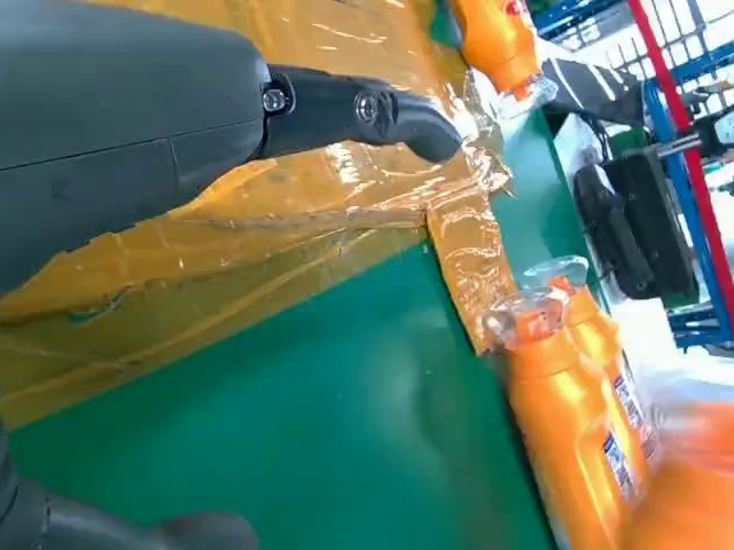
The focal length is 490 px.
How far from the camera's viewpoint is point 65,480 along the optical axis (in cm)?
14.5

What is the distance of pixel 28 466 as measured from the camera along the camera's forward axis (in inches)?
5.43

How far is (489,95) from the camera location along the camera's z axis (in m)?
0.480

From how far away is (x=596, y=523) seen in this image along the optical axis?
1.156ft

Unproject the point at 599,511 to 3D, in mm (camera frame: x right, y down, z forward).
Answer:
(161, 165, 351)

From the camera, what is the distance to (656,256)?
0.676 metres

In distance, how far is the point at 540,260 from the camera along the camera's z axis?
19.17 inches

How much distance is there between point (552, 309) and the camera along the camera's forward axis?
0.345 m

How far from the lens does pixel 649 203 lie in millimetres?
671

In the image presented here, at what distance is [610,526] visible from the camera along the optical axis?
0.352m
